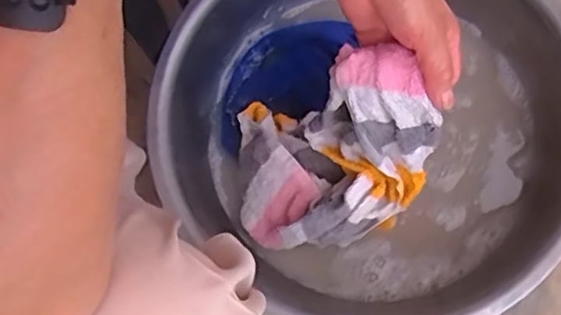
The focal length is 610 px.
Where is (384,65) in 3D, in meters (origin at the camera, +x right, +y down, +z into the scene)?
(0.070, -0.062, 0.408)

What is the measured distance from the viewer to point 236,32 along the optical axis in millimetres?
605

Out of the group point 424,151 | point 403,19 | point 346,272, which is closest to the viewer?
point 403,19

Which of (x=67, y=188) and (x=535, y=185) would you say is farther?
(x=535, y=185)

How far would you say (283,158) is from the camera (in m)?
0.52

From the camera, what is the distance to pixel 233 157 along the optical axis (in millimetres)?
573

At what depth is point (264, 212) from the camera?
530 mm

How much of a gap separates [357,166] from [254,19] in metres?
0.21

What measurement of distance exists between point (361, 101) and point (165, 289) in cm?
20.0

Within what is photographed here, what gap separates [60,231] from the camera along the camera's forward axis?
20.3cm

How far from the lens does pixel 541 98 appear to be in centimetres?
53.0

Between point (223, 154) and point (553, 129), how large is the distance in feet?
0.97

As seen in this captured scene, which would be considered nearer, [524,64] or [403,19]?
[403,19]

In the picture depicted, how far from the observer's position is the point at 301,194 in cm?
51.1

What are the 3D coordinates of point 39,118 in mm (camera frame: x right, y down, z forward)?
(-70, -12, 184)

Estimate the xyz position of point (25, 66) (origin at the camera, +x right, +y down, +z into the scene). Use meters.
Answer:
(-0.070, -0.026, 0.176)

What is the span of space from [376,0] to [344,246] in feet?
0.74

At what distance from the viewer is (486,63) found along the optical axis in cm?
57.9

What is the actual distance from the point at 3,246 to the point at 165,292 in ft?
0.29

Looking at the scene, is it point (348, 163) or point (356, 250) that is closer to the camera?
point (348, 163)

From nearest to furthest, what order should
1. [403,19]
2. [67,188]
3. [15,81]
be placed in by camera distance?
[15,81]
[67,188]
[403,19]

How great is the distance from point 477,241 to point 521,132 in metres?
0.11

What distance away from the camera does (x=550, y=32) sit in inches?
19.80
